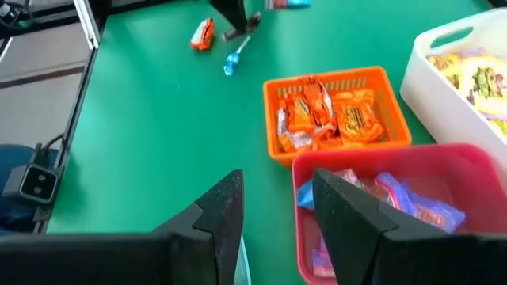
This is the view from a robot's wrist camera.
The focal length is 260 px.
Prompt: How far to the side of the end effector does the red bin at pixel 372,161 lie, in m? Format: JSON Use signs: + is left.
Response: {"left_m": -0.119}

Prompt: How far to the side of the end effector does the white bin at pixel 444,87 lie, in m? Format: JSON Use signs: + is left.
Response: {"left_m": -0.196}

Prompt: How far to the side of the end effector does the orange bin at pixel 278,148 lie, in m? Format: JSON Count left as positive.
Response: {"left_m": -0.020}

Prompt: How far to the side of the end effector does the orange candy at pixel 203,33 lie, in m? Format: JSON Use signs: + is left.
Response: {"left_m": 0.101}

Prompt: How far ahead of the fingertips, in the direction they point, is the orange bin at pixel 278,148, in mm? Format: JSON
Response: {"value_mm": 194}

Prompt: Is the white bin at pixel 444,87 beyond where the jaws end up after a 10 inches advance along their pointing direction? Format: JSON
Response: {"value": false}

